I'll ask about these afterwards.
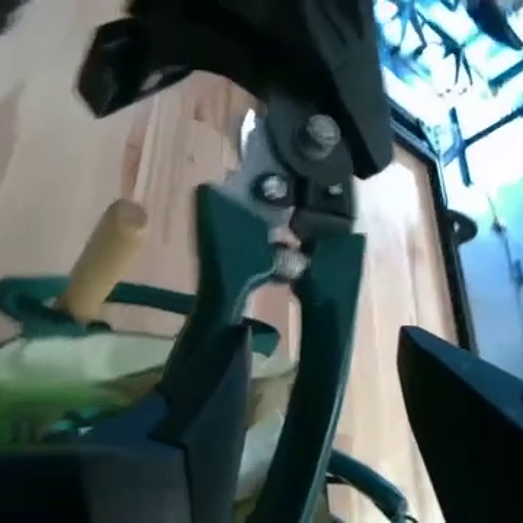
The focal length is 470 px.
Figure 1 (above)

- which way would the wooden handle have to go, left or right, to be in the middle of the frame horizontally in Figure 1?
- right
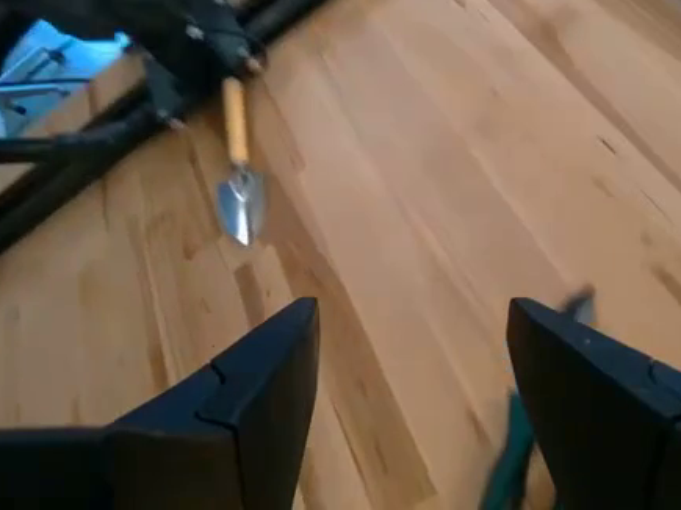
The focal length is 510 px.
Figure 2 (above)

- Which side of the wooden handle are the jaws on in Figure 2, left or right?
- right
